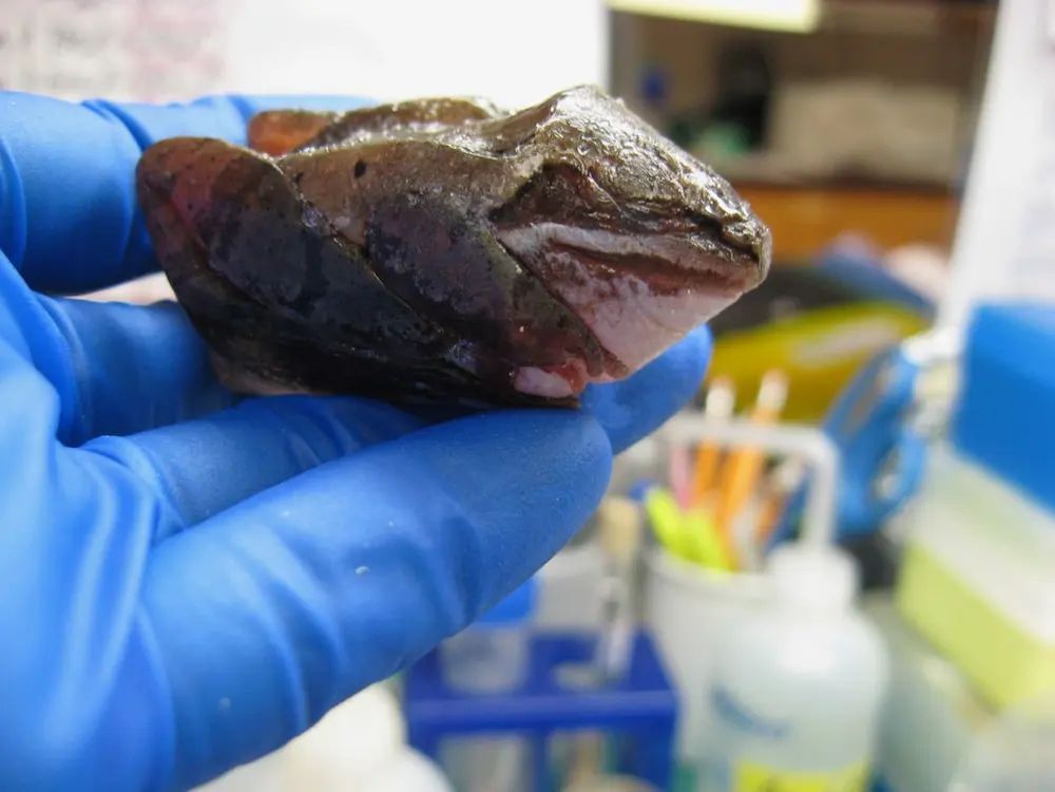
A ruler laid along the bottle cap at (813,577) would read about 3.5 centimeters.
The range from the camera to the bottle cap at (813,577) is 52.7 centimeters.
